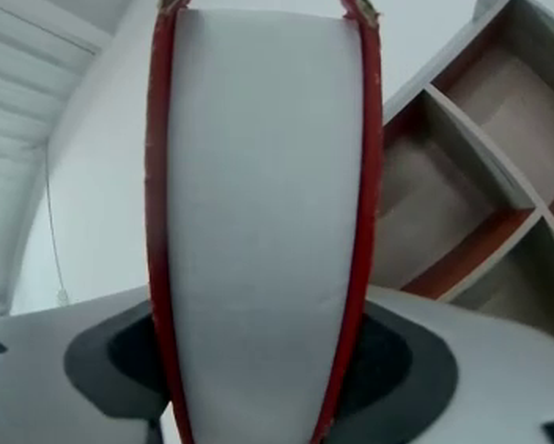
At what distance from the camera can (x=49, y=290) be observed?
1232 mm

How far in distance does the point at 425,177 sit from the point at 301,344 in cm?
37.2

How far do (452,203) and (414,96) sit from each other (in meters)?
0.188

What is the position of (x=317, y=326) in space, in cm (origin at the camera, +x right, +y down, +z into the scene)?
(1.4, 3.7, 8.2)

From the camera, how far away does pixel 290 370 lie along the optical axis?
8.9 centimetres

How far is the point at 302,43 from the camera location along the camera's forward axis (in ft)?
0.149

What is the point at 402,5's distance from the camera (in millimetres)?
353

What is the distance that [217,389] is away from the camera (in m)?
0.088

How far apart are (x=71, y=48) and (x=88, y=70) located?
0.201m

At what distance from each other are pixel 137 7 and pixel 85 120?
0.707 m

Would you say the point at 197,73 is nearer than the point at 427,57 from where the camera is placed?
Yes

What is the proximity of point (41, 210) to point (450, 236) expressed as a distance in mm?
2268

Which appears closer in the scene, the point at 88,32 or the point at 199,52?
the point at 199,52

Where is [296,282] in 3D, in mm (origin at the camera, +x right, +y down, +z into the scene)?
(6, 19, 75)

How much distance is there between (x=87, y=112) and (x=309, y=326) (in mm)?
1518

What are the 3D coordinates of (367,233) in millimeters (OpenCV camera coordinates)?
(28, 4, 74)

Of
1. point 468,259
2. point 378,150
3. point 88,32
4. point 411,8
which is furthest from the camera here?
point 88,32

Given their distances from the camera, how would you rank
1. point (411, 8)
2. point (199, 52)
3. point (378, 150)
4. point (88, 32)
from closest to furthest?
point (199, 52), point (378, 150), point (411, 8), point (88, 32)

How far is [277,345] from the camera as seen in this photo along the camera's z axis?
83 mm

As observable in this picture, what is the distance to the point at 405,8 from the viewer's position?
0.351 m

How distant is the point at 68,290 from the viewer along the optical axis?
1047 mm

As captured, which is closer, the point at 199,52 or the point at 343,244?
the point at 199,52

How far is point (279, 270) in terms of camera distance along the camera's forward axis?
0.072m
